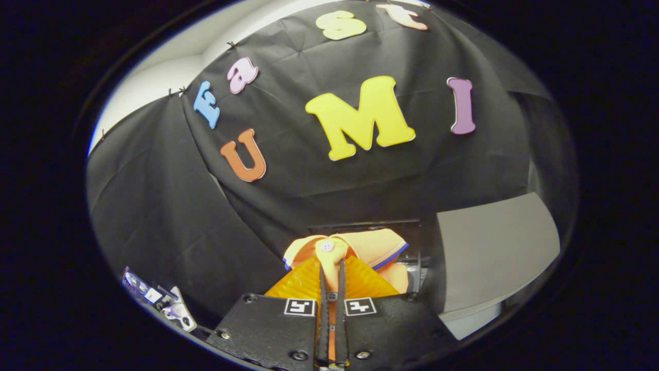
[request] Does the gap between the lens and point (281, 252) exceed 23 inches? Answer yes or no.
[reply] Yes
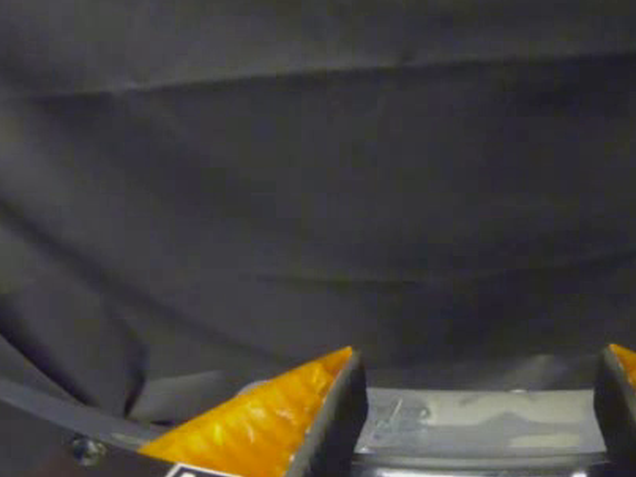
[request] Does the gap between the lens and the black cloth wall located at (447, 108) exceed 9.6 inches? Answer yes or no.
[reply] Yes
